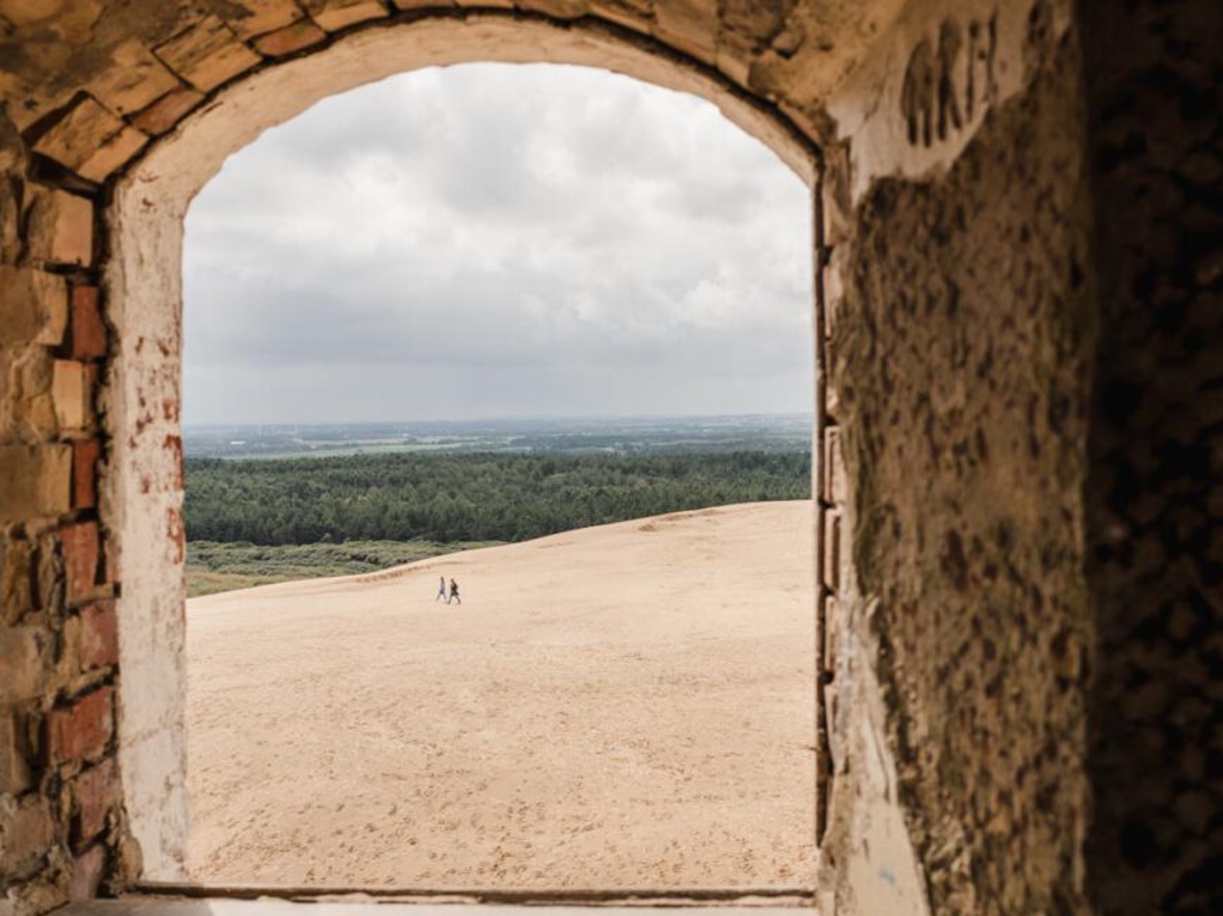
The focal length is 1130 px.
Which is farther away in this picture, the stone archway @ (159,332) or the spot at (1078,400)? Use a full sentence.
Of the stone archway @ (159,332) and the spot at (1078,400), the one sitting further away is the stone archway @ (159,332).

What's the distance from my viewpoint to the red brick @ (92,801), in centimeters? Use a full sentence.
Along the camera's viewing axis, the red brick @ (92,801) is 92 cm out.

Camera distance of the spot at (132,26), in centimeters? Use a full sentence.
The distance from the camera to the spot at (132,26) is 80 cm.

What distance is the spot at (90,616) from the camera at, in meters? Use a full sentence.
The spot at (90,616) has a depth from the camera of 0.91 m.

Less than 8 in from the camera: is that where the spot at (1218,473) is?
nope

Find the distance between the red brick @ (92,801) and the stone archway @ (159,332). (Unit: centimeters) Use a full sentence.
In the real scene, the red brick @ (92,801) and the stone archway @ (159,332) are separated by 40 cm, point to point.

